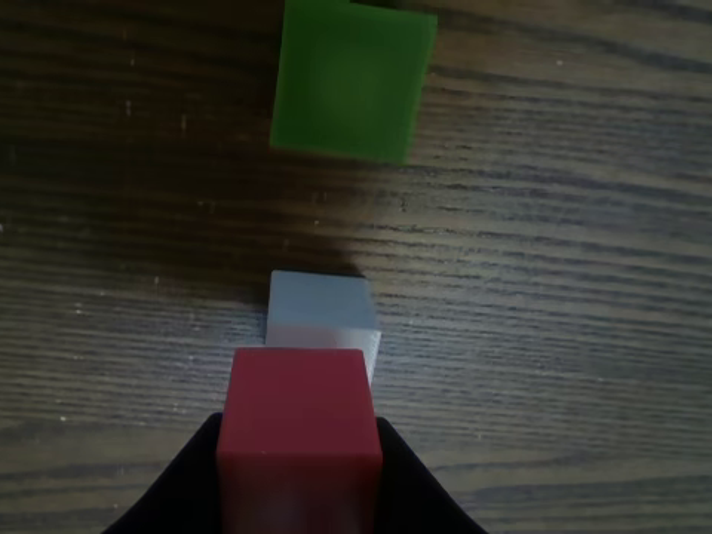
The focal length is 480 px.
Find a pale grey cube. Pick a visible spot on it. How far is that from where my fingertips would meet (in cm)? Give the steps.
Where the fingertips would meet: at (293, 446), depth ≈ 9.6 cm
Pale grey cube: at (322, 309), depth ≈ 11.5 cm
Ahead = object depth - fingertip depth = 11.5 - 9.6 = 1.9 cm
Right of the fingertips ≈ 0.7 cm
Down from the fingertips ≈ -2.6 cm
Straight-line distance = √(ahead² + right² + down²) = √(1.9² + 0.7² + (-2.6)²) = 3.3 cm
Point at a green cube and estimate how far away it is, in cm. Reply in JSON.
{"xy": [350, 77], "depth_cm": 8.3}
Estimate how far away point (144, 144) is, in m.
0.114
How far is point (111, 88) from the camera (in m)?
0.109
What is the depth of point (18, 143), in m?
0.114
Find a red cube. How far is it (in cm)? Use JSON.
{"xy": [301, 408], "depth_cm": 8.4}
